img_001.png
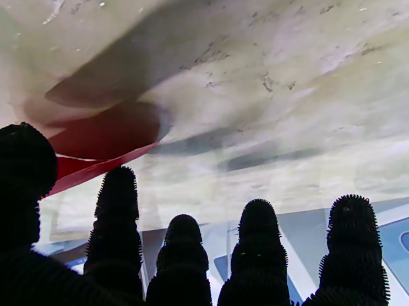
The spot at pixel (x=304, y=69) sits 108 mm from the camera.
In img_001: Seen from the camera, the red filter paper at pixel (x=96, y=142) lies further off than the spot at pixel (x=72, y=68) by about 57 mm.
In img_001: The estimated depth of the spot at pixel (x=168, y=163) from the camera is 194 mm.
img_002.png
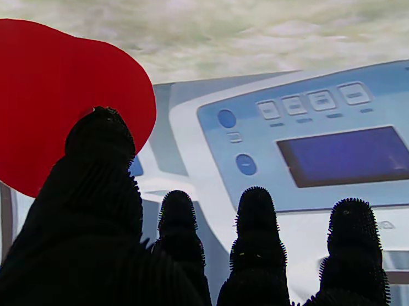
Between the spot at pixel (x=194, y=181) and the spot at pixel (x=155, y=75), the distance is 151 mm.
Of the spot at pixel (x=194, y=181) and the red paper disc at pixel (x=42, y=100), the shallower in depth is the red paper disc at pixel (x=42, y=100).
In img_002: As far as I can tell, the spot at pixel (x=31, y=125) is 107 mm from the camera.
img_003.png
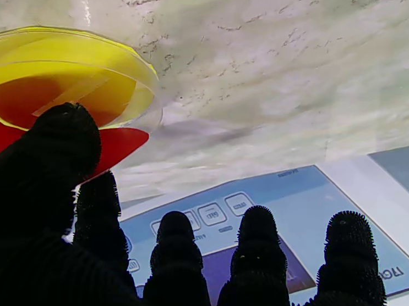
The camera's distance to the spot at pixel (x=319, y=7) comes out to 116 mm.
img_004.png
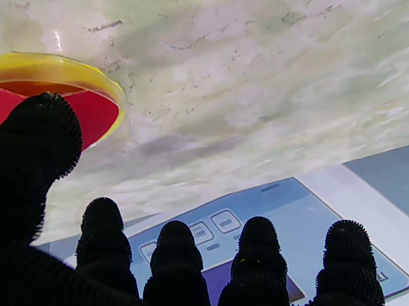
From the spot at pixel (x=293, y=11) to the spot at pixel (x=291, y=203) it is 303 mm.
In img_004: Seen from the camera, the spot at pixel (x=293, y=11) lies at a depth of 135 mm.
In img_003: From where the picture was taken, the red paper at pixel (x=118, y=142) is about 126 mm away.
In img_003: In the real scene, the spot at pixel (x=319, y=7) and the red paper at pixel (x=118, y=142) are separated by 95 mm, point to point.
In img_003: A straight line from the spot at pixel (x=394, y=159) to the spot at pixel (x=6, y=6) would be 426 mm long.
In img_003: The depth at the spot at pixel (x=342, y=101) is 202 mm.
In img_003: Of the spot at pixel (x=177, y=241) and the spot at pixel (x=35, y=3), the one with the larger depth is the spot at pixel (x=177, y=241).
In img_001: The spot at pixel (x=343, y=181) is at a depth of 252 mm.
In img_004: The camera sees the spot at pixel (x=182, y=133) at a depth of 205 mm.
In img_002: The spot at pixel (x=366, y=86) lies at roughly 380 mm from the camera.
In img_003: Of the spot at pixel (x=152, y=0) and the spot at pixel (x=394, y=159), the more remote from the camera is the spot at pixel (x=394, y=159).
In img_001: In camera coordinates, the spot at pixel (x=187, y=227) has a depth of 161 mm.
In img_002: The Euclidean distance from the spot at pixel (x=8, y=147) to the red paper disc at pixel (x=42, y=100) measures 21 mm.
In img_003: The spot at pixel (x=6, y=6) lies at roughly 87 mm from the camera.
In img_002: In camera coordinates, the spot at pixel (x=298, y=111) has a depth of 397 mm.
